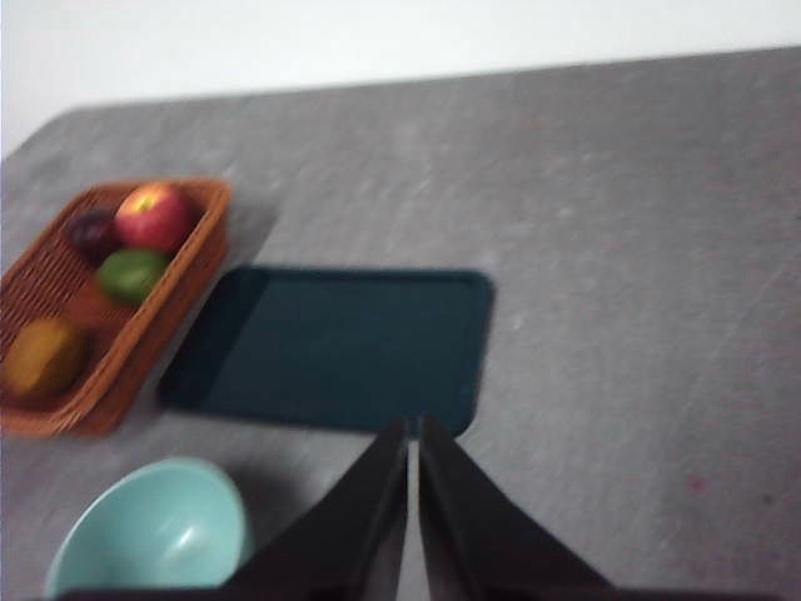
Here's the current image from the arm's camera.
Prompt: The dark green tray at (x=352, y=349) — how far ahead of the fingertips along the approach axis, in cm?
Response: around 31.1 centimeters

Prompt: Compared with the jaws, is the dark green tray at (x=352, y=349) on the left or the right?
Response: left

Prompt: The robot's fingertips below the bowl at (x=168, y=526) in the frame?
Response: no

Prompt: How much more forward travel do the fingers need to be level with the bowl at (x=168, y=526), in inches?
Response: around 7.7 inches

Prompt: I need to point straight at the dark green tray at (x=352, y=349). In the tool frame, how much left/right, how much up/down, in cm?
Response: 4.8 centimeters to the left, 13.4 centimeters down

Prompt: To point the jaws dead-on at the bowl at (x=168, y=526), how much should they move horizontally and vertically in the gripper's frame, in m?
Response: 0.163 meters to the left, 0.208 meters down

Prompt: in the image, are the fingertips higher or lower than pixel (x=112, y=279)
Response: lower

